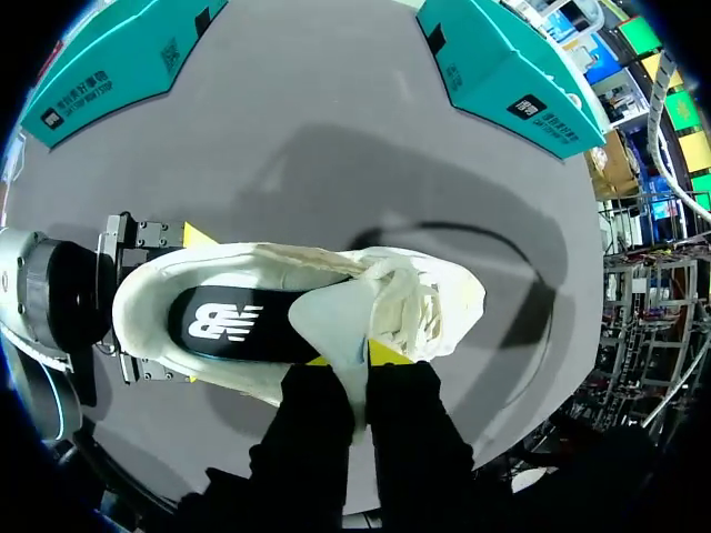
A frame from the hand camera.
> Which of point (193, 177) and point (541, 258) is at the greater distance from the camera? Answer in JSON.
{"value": "point (541, 258)"}
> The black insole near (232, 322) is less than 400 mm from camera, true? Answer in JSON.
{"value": true}
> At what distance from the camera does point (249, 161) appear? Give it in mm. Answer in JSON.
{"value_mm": 201}
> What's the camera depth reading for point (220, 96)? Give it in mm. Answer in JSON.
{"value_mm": 193}
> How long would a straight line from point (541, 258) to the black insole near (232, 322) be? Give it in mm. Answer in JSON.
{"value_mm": 424}
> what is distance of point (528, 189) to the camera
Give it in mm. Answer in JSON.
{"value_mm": 308}
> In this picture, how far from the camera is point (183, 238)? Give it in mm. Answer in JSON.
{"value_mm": 141}
